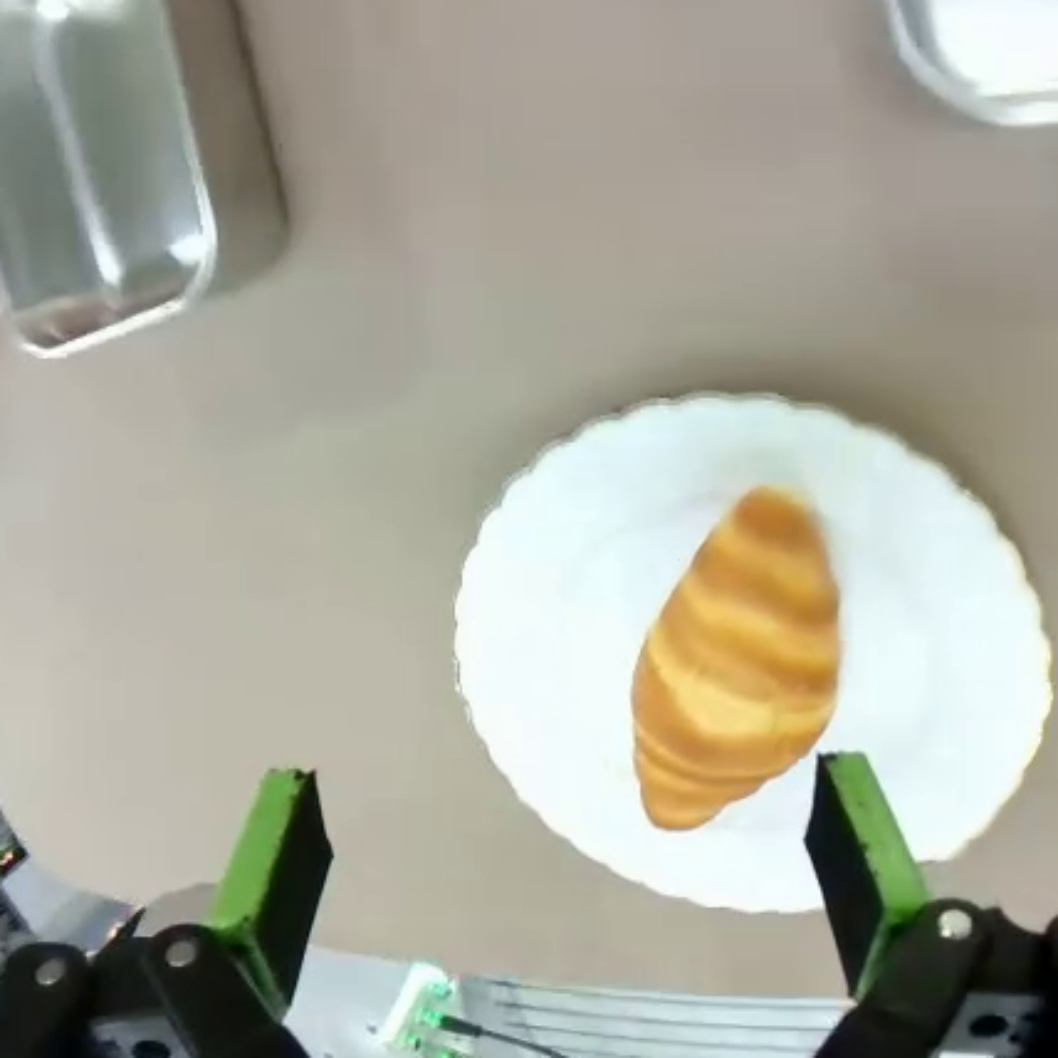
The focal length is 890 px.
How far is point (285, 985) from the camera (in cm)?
10.7
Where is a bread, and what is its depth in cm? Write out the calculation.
Pixel: (737, 651)
Opposite edges: (639, 658), (839, 658)
Size in the image = 839 - 639 = 200 px
Physical size ~ 6.7 cm
Distance = focal length * physical size / size in the image = 890 * 6.7 / 200 = 29.8 cm
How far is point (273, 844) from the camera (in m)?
0.117
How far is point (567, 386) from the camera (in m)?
0.306
